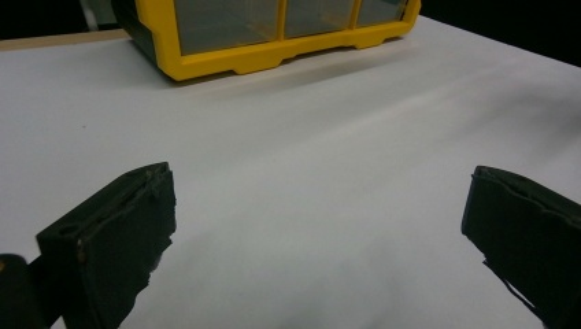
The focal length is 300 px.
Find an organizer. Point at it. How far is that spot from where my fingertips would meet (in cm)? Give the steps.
Where the fingertips would meet: pixel (315, 184), depth ≈ 11.4 cm
Organizer: pixel (202, 37), depth ≈ 28.0 cm
Ahead = object depth - fingertip depth = 28.0 - 11.4 = 16.6 cm
Right of the fingertips ≈ -9.3 cm
Down from the fingertips ≈ -12.8 cm
Total distance = sqrt(ahead^2 + right^2 + down^2) = sqrt(16.6^2 + (-9.3)^2 + (-12.8)^2) = 22.9 cm
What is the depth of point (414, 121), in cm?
28.6
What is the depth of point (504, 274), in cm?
7.2
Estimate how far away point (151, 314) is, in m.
0.132
